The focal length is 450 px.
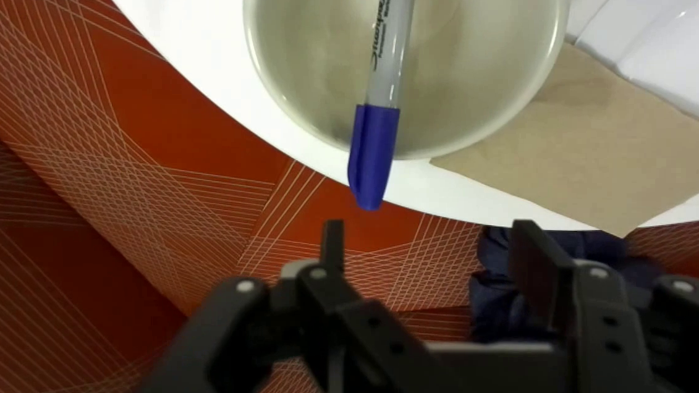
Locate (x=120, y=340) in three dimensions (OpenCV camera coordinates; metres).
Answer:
(-0.389, 0.246, 0.769)

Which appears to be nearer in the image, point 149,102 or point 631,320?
point 631,320

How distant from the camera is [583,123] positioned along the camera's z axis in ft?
0.915

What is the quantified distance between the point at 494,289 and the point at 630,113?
24.82 inches

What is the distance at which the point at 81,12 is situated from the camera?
0.513 metres

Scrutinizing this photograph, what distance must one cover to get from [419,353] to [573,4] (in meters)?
0.216

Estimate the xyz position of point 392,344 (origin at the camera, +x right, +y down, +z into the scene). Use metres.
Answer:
(0.008, 0.029, 0.089)

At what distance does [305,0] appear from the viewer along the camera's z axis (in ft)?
0.664

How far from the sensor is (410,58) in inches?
9.49

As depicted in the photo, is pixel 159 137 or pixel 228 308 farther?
pixel 159 137

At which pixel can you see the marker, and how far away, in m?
(384,84), 0.209 m

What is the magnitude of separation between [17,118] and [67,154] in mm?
75

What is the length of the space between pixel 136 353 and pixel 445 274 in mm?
582

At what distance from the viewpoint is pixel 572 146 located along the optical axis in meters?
0.292

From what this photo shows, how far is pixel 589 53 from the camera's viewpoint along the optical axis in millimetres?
248

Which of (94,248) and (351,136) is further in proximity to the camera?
(94,248)

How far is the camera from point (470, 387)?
0.078 meters

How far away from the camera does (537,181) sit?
0.315 metres
